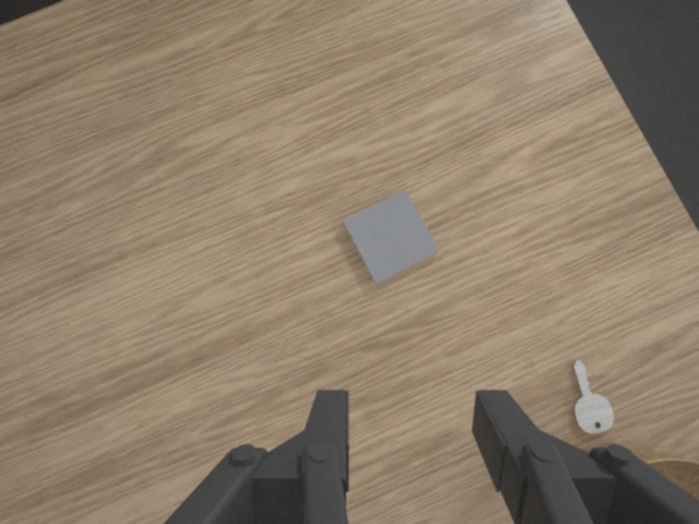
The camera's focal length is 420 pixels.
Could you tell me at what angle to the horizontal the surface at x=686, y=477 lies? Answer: 0 deg
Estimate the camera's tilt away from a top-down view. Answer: 8 deg
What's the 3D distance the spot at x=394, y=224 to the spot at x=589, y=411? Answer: 173 millimetres
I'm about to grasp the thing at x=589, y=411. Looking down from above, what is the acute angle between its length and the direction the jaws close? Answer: 77 deg
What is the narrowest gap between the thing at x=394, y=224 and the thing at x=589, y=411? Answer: 113 millimetres
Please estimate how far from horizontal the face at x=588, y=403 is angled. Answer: 1 deg
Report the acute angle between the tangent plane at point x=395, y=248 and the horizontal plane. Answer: 0 deg
